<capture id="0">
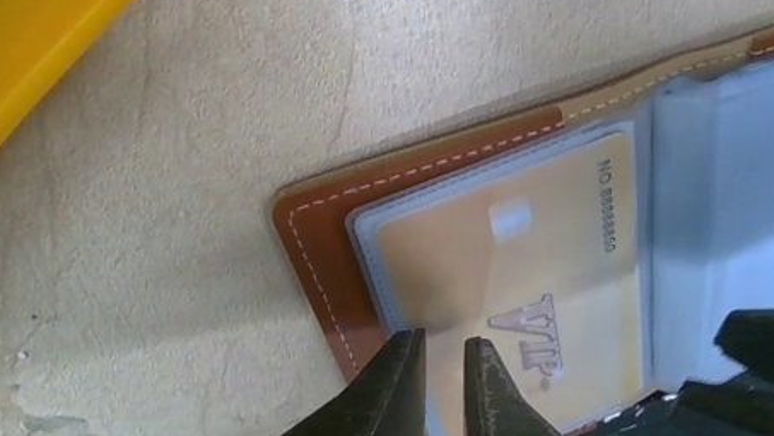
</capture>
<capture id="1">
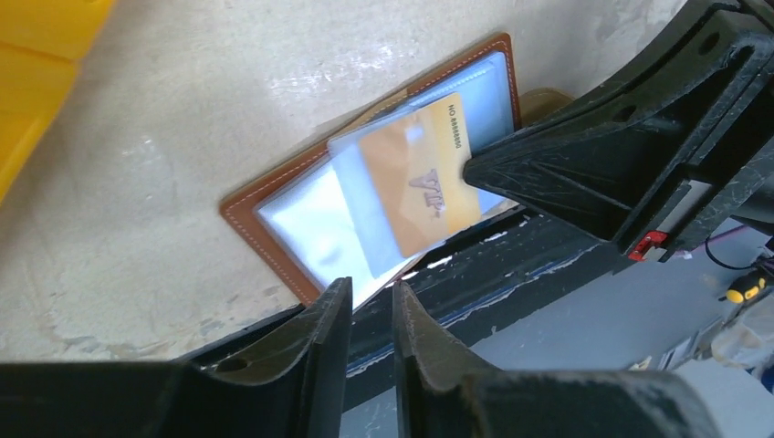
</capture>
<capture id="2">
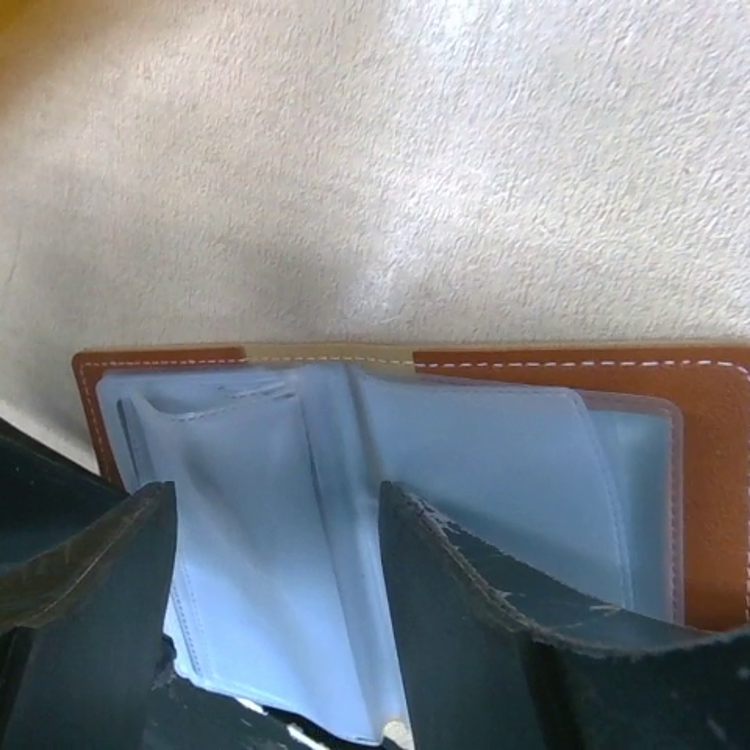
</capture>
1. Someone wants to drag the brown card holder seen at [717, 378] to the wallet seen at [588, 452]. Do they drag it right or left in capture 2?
Left
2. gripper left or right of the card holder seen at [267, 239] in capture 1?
Right
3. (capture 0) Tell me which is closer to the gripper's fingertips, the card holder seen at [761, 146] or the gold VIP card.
The gold VIP card
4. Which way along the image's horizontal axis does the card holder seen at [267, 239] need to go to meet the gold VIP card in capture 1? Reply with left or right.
Right
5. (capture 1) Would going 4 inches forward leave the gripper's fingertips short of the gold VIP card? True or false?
False
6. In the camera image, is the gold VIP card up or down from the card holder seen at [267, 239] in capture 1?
Up
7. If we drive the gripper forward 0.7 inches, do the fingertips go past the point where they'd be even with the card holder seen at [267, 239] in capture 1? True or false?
False
